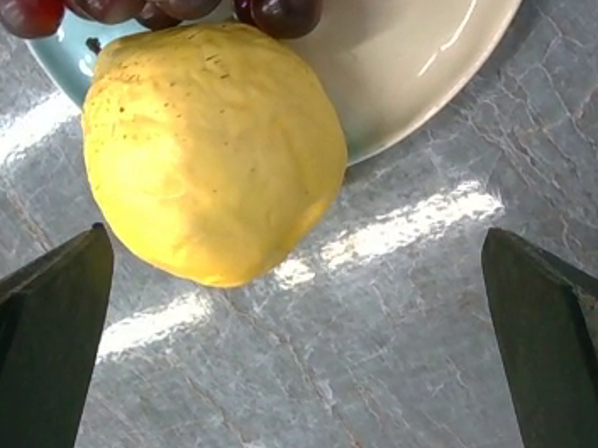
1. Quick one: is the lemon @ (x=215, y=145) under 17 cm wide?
Yes.
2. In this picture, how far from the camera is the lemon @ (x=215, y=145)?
The camera is 163 mm from the lemon @ (x=215, y=145).
